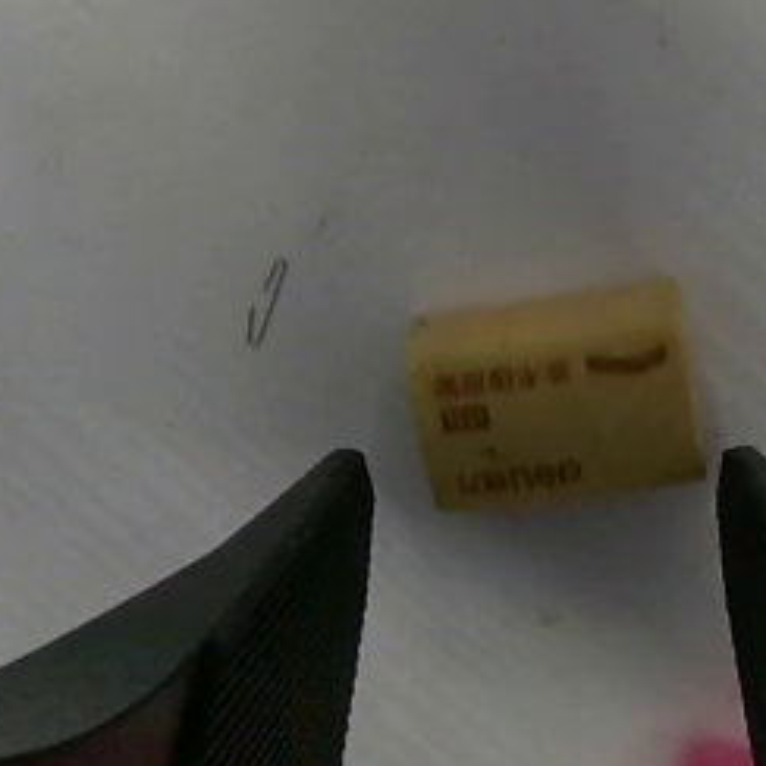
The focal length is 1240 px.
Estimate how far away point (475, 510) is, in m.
0.145
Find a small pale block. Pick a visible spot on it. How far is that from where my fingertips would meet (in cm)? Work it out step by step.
Where the fingertips would meet: pixel (543, 444), depth ≈ 14.9 cm
Small pale block: pixel (554, 400), depth ≈ 13.8 cm
Forward = object depth - fingertip depth = 13.8 - 14.9 = -1.1 cm
Right of the fingertips ≈ 0.1 cm
Down from the fingertips ≈ -0.6 cm
Total distance = sqrt(forward^2 + right^2 + down^2) = sqrt((-1.1)^2 + 0.1^2 + (-0.6)^2) = 1.3 cm
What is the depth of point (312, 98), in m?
0.138
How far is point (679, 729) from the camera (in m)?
0.171
